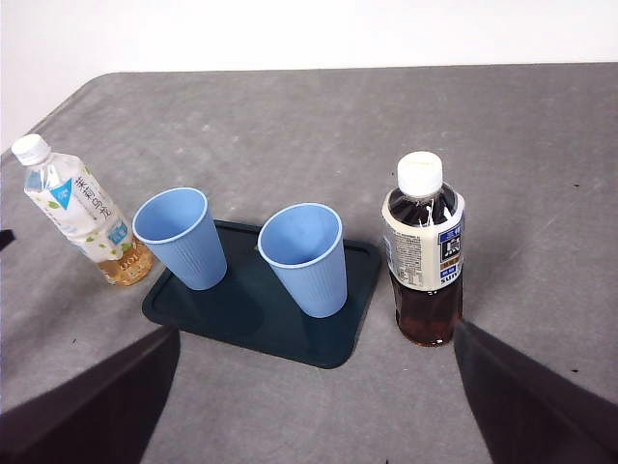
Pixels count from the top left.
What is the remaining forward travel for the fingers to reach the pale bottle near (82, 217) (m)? 0.352 m
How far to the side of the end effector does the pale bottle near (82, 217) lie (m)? left by 0.259 m
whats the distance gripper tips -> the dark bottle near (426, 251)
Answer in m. 0.216 m
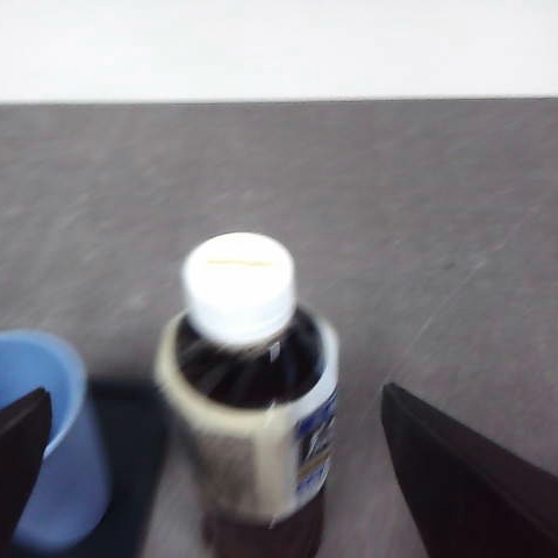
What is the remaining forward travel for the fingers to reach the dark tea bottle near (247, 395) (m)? 0.027 m
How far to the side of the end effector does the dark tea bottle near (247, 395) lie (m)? right by 0.008 m
